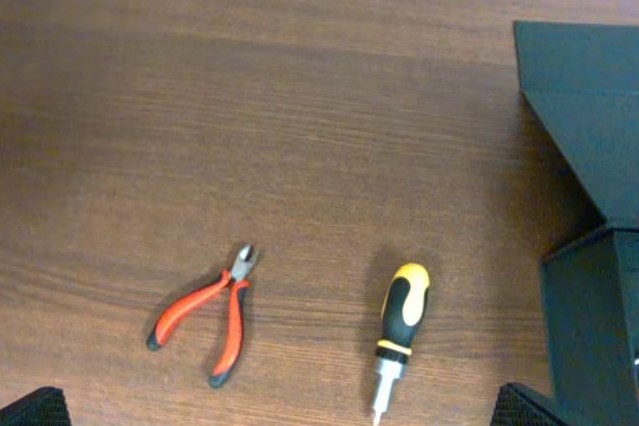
Q: Reading across the image the way English is read, which one comes later, the screwdriver at (404, 305) or the orange-and-black pliers at (232, 276)?
A: the screwdriver
Q: Going straight to the orange-and-black pliers at (232, 276) from the screwdriver at (404, 305), does the wrist move toward the image's right or left side?
A: left
